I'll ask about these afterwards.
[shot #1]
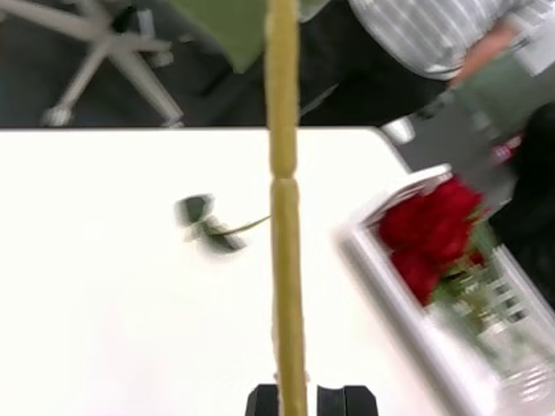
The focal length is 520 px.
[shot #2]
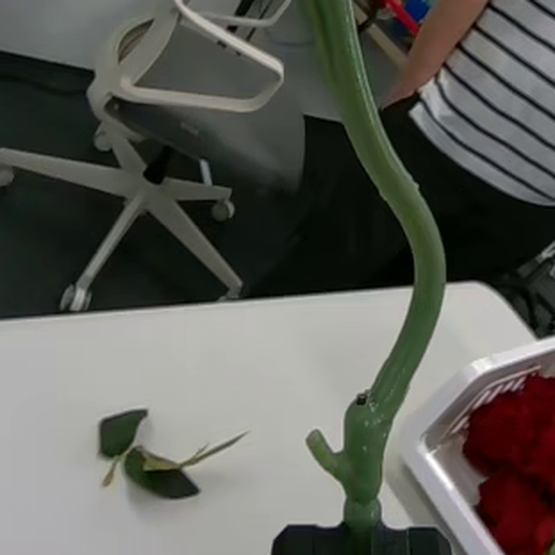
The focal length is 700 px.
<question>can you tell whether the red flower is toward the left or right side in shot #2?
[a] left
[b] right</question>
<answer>b</answer>
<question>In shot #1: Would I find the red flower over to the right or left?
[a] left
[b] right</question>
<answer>b</answer>
